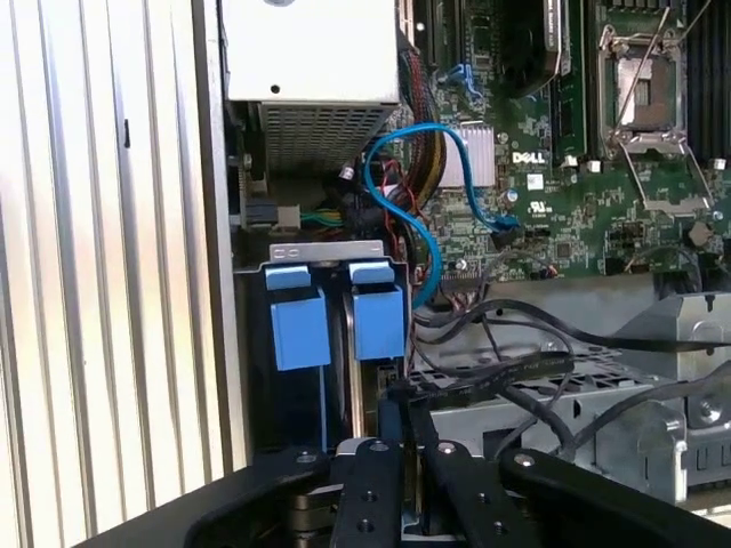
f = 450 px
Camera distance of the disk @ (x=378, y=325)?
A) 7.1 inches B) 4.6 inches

A)

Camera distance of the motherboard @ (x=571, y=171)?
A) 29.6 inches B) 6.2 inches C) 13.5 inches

C)

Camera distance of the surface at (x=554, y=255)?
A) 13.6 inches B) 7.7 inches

A)

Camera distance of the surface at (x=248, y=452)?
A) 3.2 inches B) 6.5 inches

B)

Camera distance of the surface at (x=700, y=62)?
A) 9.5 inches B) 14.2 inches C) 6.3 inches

B)

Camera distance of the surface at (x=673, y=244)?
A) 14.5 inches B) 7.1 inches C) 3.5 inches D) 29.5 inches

A)

